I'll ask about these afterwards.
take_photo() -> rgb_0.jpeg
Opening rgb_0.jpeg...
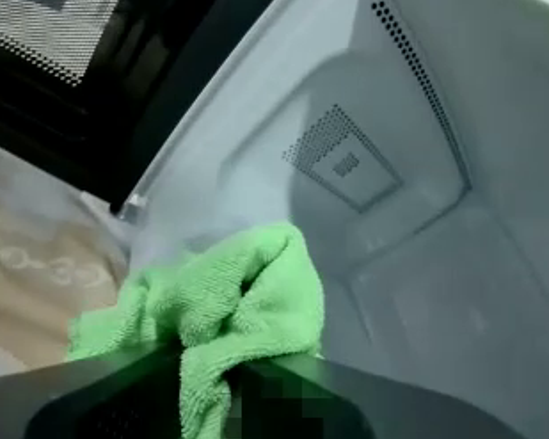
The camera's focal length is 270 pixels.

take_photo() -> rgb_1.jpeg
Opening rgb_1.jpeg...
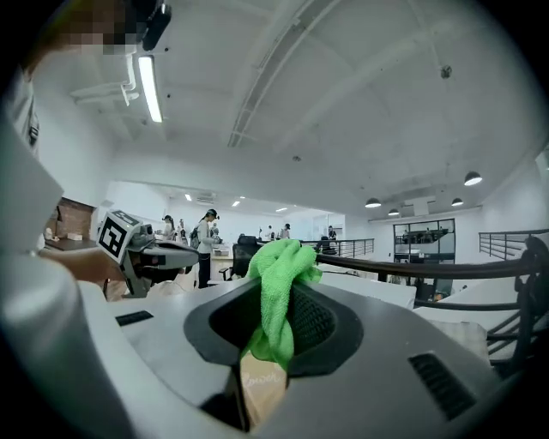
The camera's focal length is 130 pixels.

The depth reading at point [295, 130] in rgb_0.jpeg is 18.5 cm.
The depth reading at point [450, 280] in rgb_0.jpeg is 26.8 cm.
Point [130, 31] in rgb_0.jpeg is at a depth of 10.5 cm.
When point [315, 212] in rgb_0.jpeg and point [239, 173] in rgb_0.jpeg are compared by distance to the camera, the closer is point [239, 173] in rgb_0.jpeg.
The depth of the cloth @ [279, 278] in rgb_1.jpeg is 9.1 cm.
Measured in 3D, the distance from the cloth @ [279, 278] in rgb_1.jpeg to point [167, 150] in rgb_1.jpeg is 379.3 cm.
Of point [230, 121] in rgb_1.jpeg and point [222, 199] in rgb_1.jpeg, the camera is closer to point [230, 121] in rgb_1.jpeg.
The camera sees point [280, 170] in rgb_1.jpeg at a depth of 344.1 cm.
